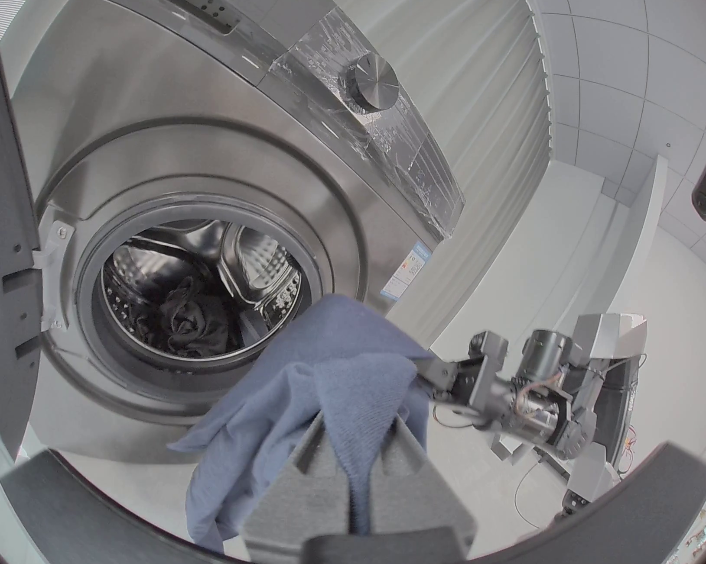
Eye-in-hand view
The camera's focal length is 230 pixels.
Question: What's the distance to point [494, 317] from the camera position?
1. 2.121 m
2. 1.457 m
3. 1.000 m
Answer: 1

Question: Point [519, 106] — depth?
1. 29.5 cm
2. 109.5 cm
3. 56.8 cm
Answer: 2

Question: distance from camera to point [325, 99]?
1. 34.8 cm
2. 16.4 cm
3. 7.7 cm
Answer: 2

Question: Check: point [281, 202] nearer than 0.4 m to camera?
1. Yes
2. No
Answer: 1

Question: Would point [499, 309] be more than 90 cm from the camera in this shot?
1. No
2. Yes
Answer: 2

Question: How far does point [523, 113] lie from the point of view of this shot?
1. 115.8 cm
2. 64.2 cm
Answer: 1

